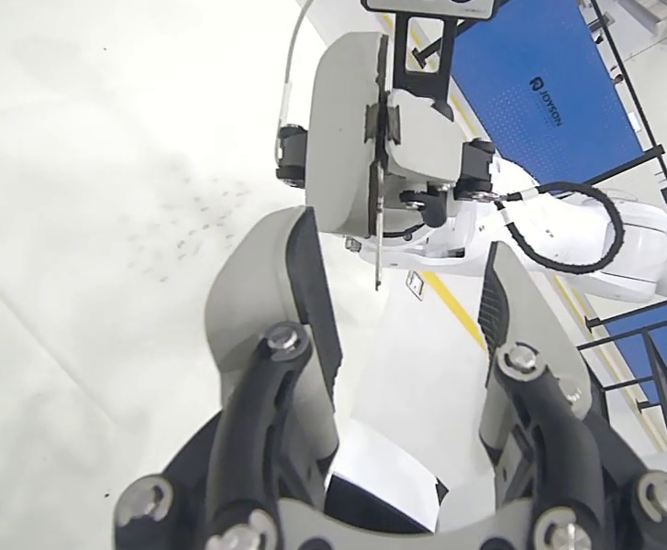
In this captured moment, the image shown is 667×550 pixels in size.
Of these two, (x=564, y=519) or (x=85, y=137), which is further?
(x=85, y=137)

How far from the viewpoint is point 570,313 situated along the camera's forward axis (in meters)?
3.51

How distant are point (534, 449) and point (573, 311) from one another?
409.1cm

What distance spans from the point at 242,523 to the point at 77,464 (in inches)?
9.90

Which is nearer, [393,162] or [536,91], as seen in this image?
[393,162]

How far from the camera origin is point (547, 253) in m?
0.27

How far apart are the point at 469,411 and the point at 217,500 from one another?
2043 millimetres

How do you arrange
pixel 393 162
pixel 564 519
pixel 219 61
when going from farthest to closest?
pixel 219 61 > pixel 393 162 > pixel 564 519

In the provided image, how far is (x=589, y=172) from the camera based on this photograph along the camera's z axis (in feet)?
9.70

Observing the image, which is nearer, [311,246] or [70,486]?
[311,246]

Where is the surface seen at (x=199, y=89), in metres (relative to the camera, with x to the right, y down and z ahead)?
(-0.125, -0.174, 0.428)

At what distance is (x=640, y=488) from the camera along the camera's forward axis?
0.06 metres

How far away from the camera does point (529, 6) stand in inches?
94.55

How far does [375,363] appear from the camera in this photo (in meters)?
1.55

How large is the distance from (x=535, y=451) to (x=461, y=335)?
2.13 m

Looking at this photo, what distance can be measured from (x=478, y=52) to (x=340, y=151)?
3.11 meters

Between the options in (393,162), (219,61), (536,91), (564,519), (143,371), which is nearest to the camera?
(564,519)

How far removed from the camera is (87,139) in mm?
332

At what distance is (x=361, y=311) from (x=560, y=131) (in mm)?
2977

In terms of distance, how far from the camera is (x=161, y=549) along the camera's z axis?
0.232 ft

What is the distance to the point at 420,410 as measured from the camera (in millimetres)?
1657

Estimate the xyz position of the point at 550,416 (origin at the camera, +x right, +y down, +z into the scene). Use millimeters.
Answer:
(38, 26, 74)

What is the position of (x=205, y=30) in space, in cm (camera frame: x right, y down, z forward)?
(-13.0, -24.7, 45.7)
